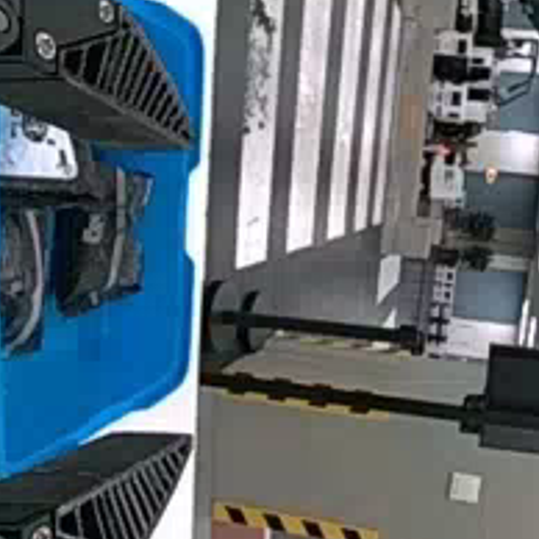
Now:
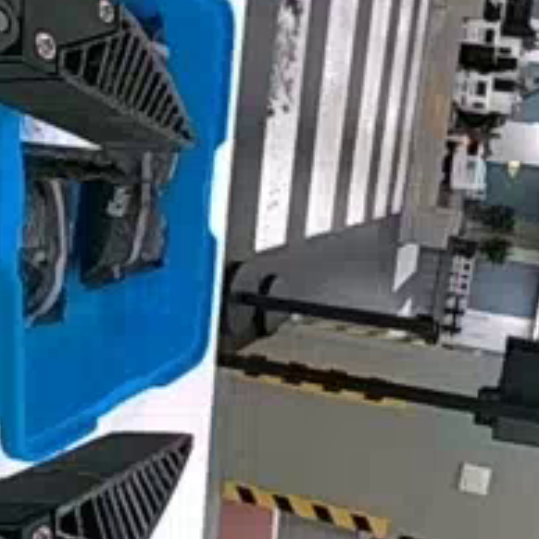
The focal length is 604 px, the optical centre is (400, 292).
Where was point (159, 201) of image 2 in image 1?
[135, 226]
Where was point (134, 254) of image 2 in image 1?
[111, 280]
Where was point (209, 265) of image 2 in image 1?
[188, 285]
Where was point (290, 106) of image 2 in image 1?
[265, 123]
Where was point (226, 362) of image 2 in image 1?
[210, 381]
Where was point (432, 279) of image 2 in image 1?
[415, 289]
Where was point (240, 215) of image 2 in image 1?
[219, 234]
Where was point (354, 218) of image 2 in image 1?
[334, 231]
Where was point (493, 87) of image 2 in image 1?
[467, 97]
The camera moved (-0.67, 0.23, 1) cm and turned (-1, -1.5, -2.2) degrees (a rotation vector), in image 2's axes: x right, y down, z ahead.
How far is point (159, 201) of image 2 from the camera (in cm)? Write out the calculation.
In image 1: (135, 226)
Lens distortion: small
Corrected for the turn = (135, 226) rotated by (1, 1.5, 2.2) degrees = (156, 206)
Disparity in y = 206 - 201 = 5 px, too small to triangulate
Estimated depth ≈ 50.2 cm
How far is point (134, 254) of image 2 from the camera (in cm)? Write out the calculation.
In image 1: (111, 280)
Lens distortion: small
Corrected for the turn = (111, 280) rotated by (1, 1.5, 2.2) degrees = (131, 259)
Disparity in y = 259 - 254 = 5 px, too small to triangulate
Estimated depth ≈ 48.0 cm
